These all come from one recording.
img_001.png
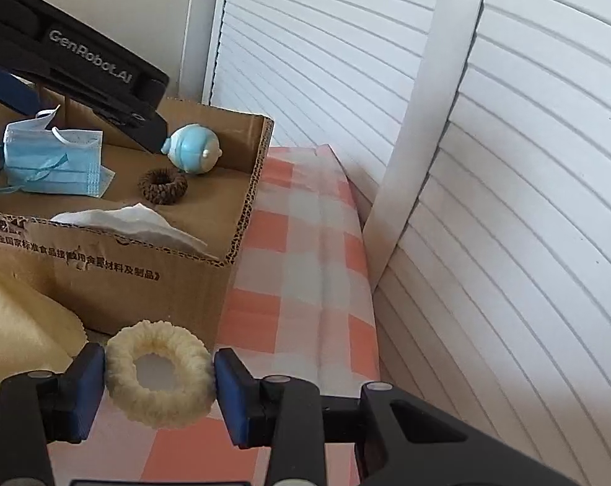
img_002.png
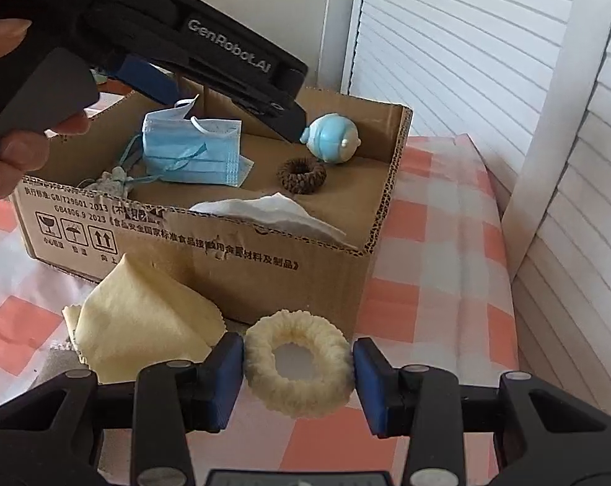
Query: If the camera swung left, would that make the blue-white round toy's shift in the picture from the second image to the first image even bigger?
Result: no
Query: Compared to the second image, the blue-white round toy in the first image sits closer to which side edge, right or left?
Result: left
